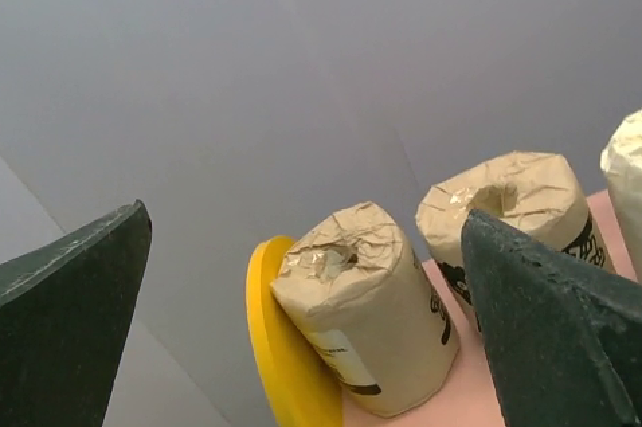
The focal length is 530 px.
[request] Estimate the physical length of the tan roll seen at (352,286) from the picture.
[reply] 14.2 centimeters
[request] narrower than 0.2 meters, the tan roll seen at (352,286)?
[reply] Yes
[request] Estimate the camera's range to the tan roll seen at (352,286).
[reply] 32.1 centimeters
